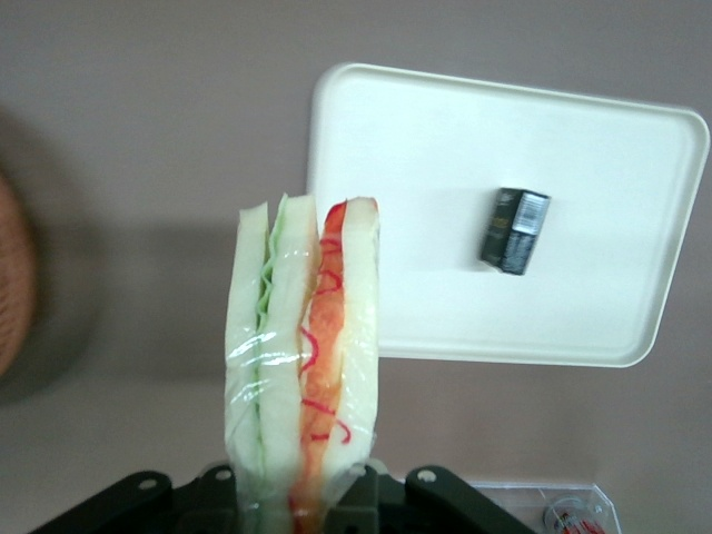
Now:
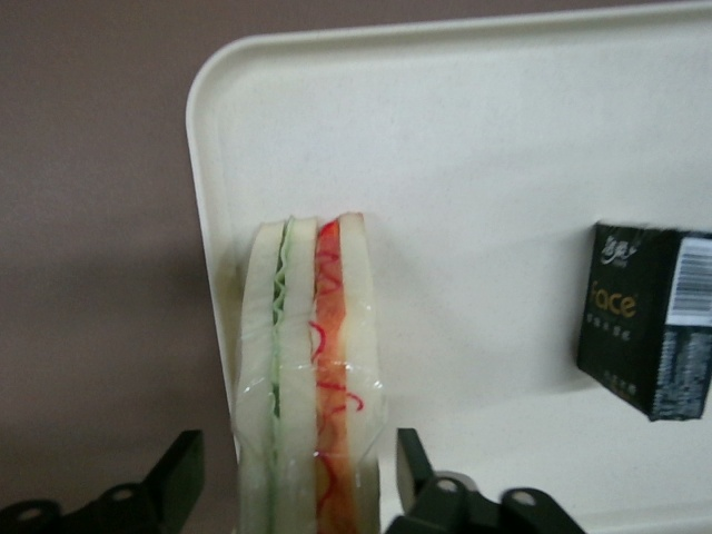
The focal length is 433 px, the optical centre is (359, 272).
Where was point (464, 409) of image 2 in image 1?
[422, 270]
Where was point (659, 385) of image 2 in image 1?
[506, 256]
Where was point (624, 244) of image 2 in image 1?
[509, 195]
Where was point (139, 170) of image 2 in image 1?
[284, 118]
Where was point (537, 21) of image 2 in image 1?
[490, 84]
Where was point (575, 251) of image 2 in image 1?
[489, 200]
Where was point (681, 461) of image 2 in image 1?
[522, 316]
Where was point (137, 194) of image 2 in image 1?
[280, 129]
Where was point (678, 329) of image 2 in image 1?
[517, 230]
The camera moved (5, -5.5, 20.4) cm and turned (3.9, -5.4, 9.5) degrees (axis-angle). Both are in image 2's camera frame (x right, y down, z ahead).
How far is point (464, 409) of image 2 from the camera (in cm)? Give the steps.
Same point in image 1: (422, 270)
Lens distortion: small
Corrected for the turn = (422, 270) rotated by (-3.9, 5.4, -9.5) degrees = (466, 286)
Parallax in y = 286 − 409 = -123 px
Pixels from centre = 286 − 272 = 14 px
Depth = (focal length × move down − pixels from centre × move ahead) ÷ parallax = (433 × (-5.5) − 14 × 20.4) ÷ (-123) = (-2381.5 − 285.6) ÷ (-123) = -2667.1 ÷ (-123) = 21.7 cm
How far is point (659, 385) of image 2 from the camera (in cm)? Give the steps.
Same point in image 1: (506, 256)
Lens distortion: small
Corrected for the turn = (506, 256) rotated by (-3.9, 5.4, -9.5) degrees = (550, 257)
Parallax in y = 257 − 385 = -128 px
Pixels from centre = 257 − 272 = -15 px
Depth = (focal length × move down − pixels from centre × move ahead) ÷ parallax = (433 × (-5.5) − (-15) × 20.4) ÷ (-128) = (-2381.5 − (-306)) ÷ (-128) = -2075.5 ÷ (-128) = 16.2 cm
